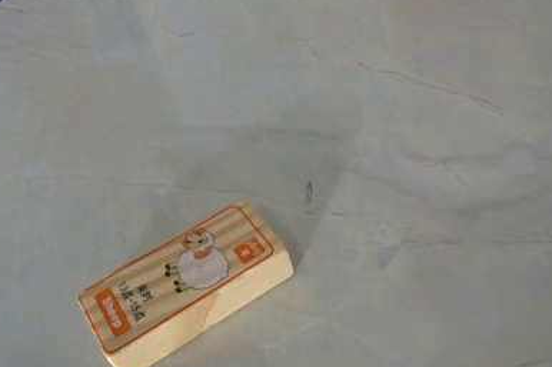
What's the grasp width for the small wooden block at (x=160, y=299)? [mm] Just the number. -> 30
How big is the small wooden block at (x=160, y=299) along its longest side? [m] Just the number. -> 0.059
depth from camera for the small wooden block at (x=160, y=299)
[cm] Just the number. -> 16.5
